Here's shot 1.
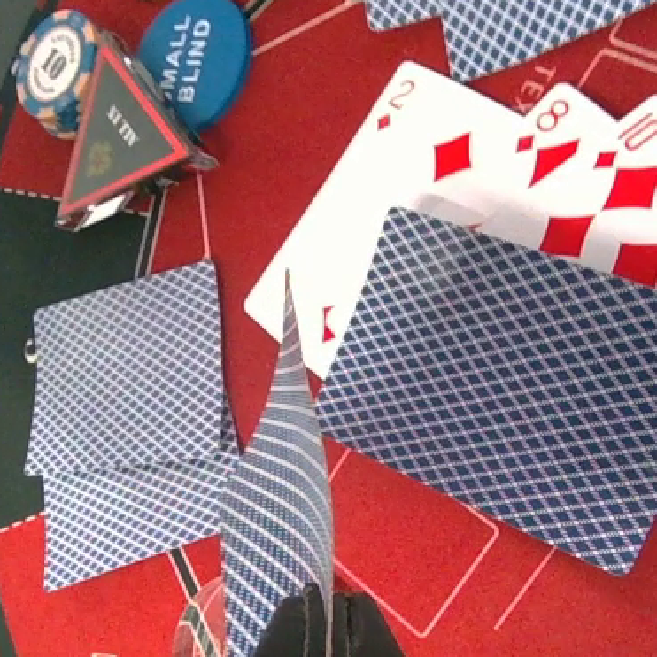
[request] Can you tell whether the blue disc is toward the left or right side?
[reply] Left.
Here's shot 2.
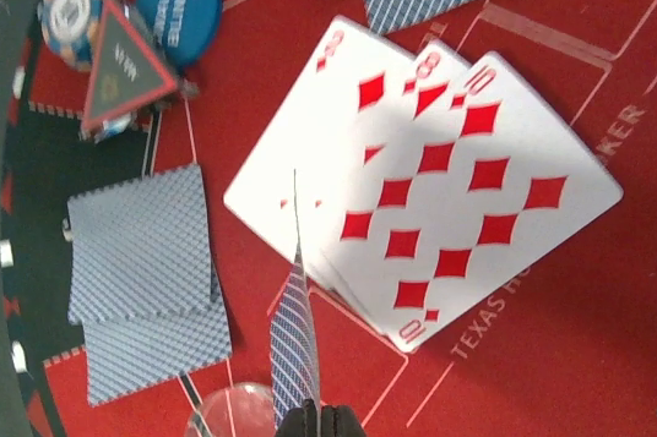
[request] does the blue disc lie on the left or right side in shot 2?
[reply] Left.
